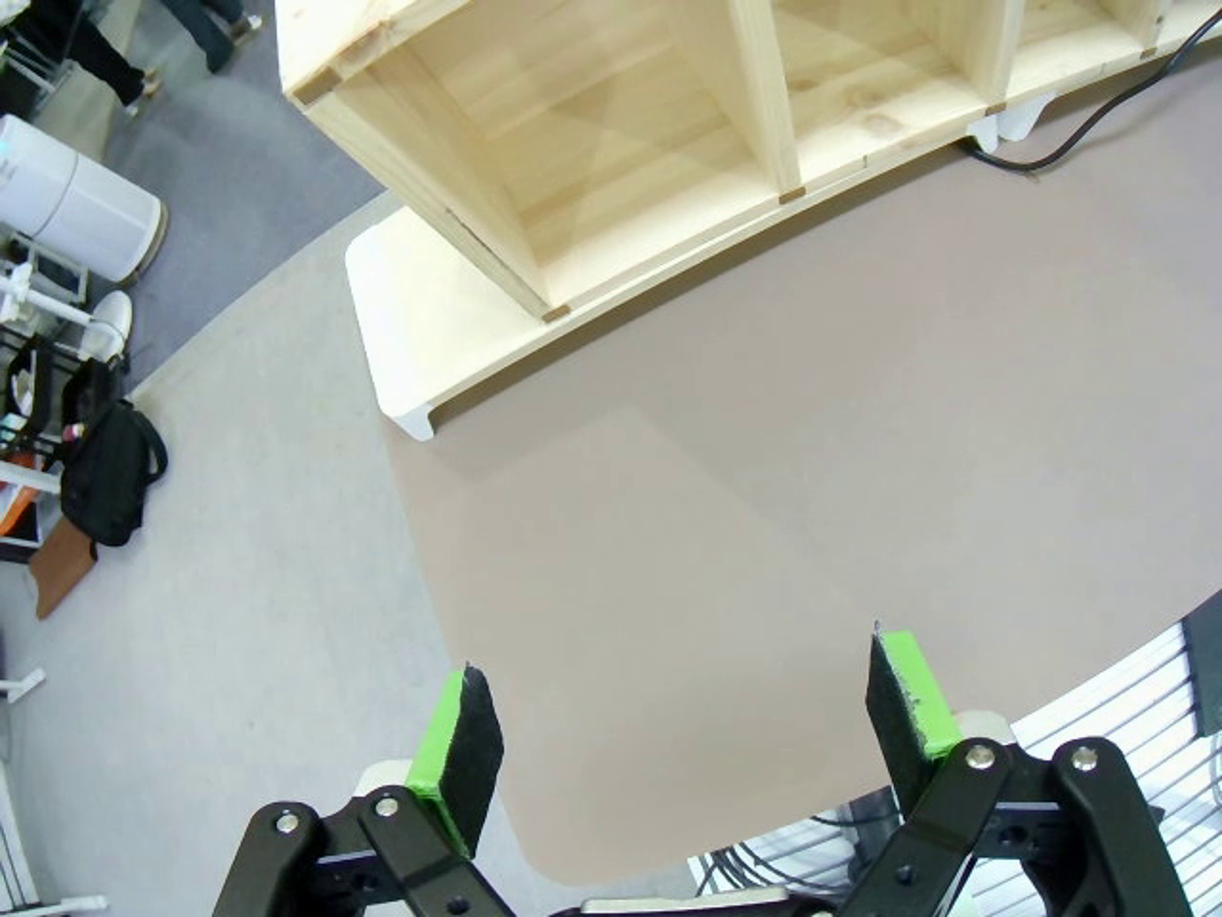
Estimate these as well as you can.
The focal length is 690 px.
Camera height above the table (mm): 493
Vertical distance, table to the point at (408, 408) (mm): 55
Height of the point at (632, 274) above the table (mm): 62
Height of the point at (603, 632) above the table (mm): 0
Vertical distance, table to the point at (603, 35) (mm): 115
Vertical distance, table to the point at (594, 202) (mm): 71
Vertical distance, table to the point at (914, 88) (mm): 71
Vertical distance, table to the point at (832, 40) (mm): 70
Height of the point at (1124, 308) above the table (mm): 0
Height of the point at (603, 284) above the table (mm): 67
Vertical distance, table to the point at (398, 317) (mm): 51
